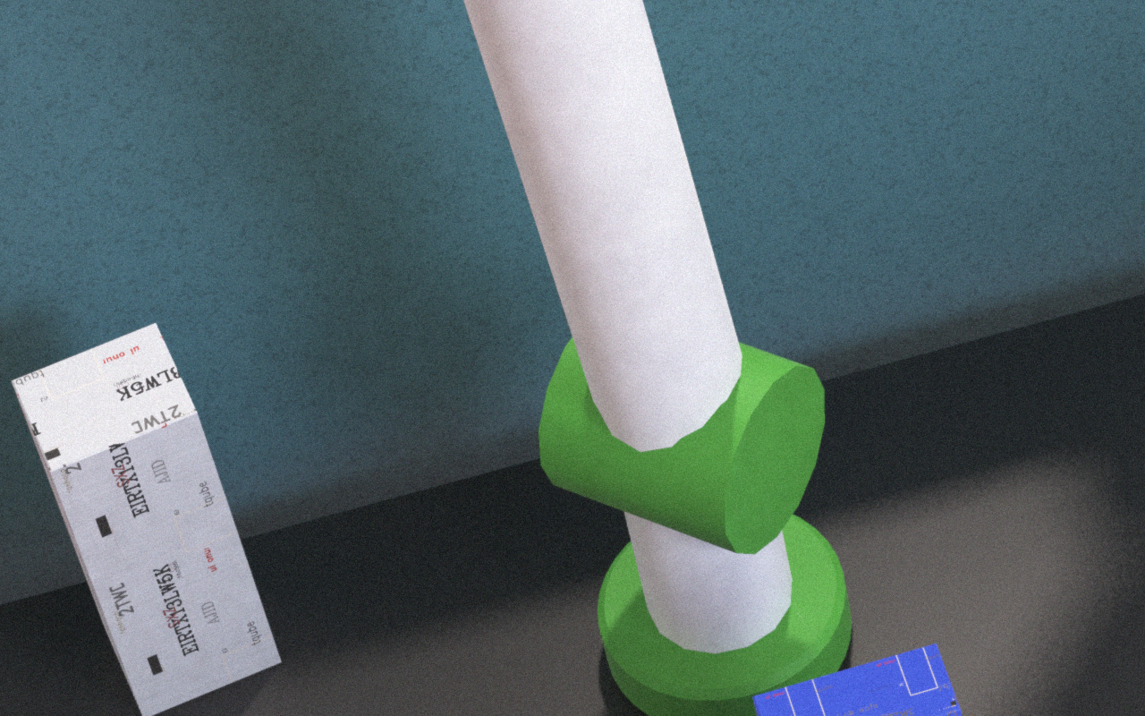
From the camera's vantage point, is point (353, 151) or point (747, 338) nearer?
point (353, 151)

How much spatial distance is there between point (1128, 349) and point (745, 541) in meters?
0.318

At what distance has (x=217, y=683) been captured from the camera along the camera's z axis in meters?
2.508

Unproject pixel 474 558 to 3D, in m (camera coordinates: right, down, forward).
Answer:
(-0.050, 0.102, 2.540)

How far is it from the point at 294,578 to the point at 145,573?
5.38 inches

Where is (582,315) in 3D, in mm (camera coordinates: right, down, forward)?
(5, -19, 2245)

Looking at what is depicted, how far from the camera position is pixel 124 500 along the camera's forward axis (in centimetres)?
239.0

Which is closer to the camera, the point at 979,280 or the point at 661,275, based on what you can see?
the point at 661,275

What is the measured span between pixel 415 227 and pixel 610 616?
221mm

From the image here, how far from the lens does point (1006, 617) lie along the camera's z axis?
246.2 cm

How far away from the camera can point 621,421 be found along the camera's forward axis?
2.306 meters

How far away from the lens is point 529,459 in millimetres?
2653

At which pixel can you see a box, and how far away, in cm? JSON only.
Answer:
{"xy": [148, 519], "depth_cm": 240.6}

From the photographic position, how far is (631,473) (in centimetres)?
232.5

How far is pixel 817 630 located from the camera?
243.1 cm

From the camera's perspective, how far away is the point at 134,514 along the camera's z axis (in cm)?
239.9

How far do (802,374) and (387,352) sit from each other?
12.27 inches

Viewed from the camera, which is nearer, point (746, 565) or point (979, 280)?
point (746, 565)
